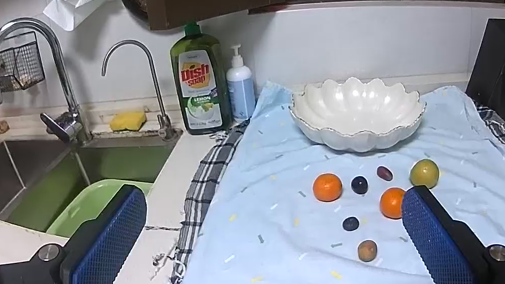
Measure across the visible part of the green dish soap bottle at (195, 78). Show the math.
True size ≈ 11.0 cm
Opposite edges: (175, 82), (224, 73)
Size in pixels = √((224 - 175)² + (82 - 73)²) = 50 px
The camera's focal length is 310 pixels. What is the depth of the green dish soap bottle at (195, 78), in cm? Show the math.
Depth = focal length · true size / size in pixels = 310 · 11.0 / 50 = 68.2 cm
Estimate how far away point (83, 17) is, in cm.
64.3
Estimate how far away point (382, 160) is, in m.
0.534
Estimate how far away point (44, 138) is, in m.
0.791
